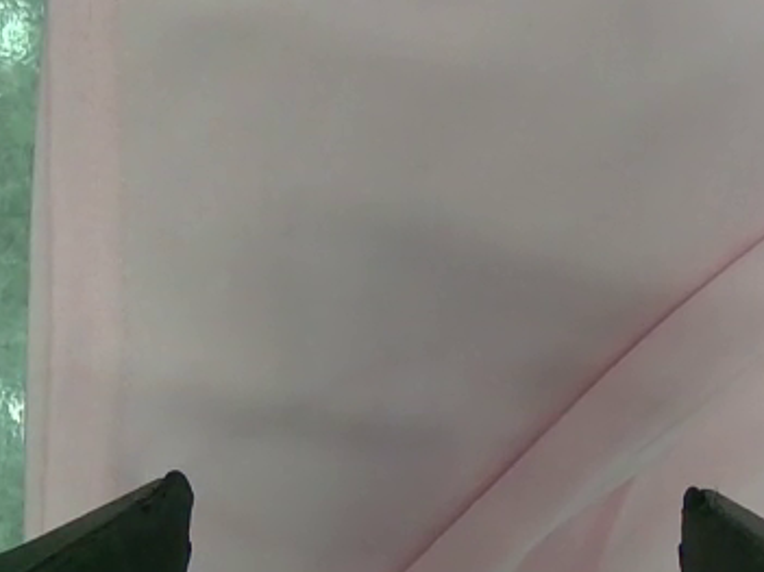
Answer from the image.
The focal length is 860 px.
what depth is the pink cloth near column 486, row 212 at
(Unit: centimeters)
23.8 cm from the camera.
How far do the fingertips need to slide left or right to match up with the pink cloth? (Unit: centimeters)
About 1.0 cm right.
